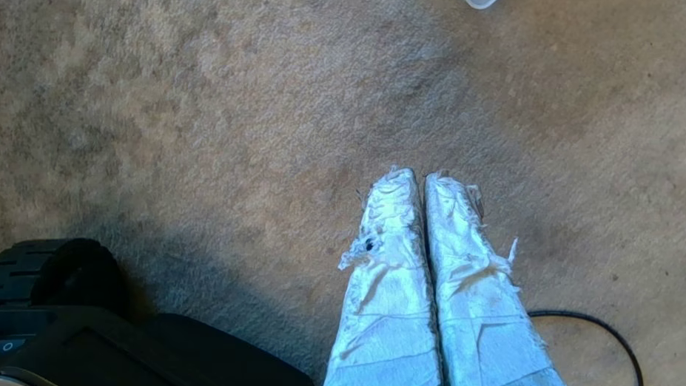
distance camera pixel (110, 99) About 475 millimeters
What's the camera's distance to pixel (451, 14)? About 421 millimeters
What's the z-distance of pixel (329, 144) from the camera? About 462 millimeters
Give me the range from the camera to pixel (271, 47). About 446 millimeters
Depth to pixel (144, 74), please. About 465 millimeters
What distance separates pixel (32, 38) from the camera? About 468 millimeters
How far away does pixel (521, 169) sit from the point where this was shot? About 449 millimeters
